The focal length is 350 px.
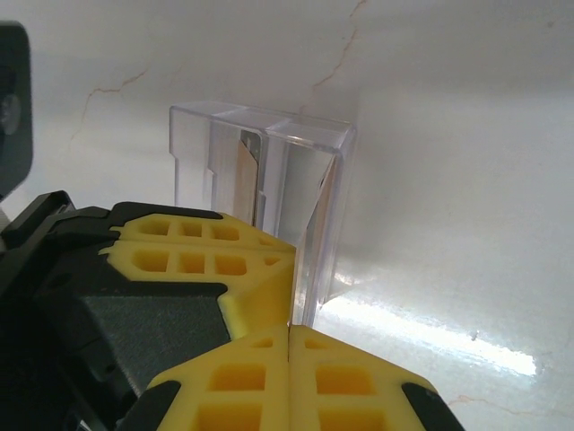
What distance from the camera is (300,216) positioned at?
0.650 ft

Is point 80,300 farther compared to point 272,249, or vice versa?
point 272,249

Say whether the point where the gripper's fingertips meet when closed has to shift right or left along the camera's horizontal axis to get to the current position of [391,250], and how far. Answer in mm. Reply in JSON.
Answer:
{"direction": "right", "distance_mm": 52}

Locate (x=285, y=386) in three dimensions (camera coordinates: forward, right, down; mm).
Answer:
(62, 0, 30)

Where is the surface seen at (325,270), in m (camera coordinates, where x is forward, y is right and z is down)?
(0.198, 0.022, 0.031)

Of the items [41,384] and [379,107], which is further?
[379,107]

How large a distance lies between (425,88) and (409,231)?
6.4 centimetres

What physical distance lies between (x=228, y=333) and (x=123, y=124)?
219mm

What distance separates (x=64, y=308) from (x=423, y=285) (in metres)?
0.149

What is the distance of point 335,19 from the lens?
0.162 m

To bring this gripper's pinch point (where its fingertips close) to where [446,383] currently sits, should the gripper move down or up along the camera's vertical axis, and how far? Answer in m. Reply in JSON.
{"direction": "down", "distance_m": 0.052}

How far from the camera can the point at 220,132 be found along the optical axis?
21.4 cm

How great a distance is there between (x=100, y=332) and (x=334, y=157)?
126 mm

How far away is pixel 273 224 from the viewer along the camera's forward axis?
0.685 ft

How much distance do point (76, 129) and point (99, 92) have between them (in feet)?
0.164

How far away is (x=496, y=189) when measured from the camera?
0.475ft

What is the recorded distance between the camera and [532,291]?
0.147 m

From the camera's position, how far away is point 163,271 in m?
0.108

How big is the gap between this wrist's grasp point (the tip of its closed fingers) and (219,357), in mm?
27

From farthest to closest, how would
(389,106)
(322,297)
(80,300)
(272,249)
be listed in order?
(322,297), (389,106), (272,249), (80,300)

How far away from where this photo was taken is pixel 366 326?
19.4cm

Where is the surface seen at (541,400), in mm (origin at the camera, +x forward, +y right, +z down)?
(155, 114, 82)

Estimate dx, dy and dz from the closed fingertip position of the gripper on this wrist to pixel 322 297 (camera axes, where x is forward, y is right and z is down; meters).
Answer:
(0.110, 0.020, 0.014)

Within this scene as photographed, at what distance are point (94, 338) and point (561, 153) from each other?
16.9 cm

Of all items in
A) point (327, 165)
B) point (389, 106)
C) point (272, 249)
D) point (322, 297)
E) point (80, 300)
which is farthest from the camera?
point (322, 297)

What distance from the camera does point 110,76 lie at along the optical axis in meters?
0.256

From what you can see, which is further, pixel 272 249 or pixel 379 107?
pixel 379 107
